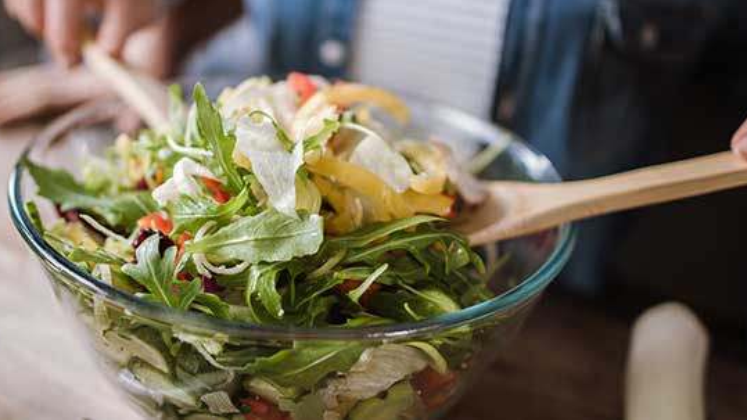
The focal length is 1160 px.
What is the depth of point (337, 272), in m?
0.54
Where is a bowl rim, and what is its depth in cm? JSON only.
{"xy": [290, 333], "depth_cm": 50.0}
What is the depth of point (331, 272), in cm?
54.6
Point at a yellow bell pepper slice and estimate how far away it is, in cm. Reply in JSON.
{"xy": [363, 186], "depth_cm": 56.4}
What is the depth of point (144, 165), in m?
0.61
